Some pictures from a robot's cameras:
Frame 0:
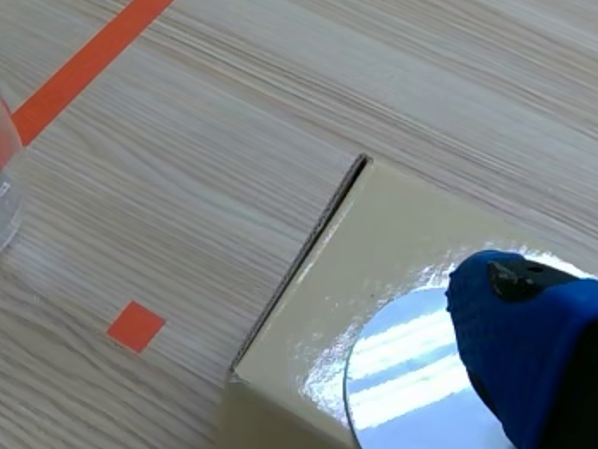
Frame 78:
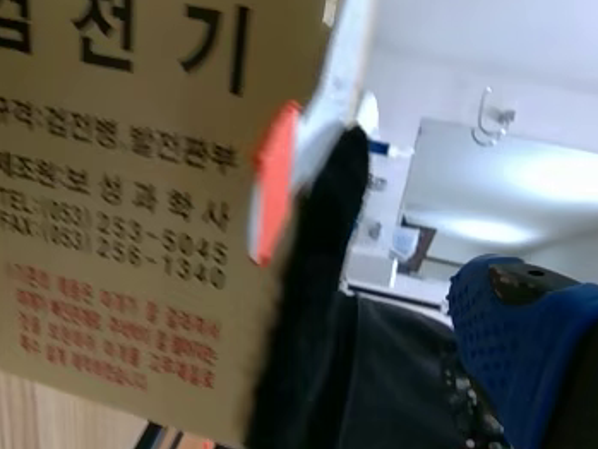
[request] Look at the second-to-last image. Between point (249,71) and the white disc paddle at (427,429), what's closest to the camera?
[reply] Going with the white disc paddle at (427,429).
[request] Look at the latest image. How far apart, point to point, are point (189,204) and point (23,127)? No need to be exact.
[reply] My estimate is 5 centimetres.
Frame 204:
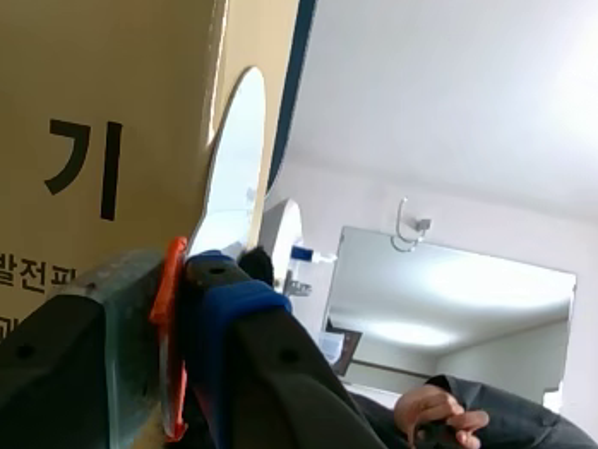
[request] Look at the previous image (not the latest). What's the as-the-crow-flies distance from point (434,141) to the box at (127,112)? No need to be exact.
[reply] Approximately 265 centimetres.
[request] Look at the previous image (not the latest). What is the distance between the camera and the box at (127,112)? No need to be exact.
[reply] 17 centimetres or so.
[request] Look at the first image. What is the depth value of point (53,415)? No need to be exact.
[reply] About 27 centimetres from the camera.
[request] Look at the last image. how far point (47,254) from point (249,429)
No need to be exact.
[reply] Just about 8 centimetres.
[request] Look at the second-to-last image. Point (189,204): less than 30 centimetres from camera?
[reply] Yes
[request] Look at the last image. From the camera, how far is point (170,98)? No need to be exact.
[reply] Depth: 13 centimetres.
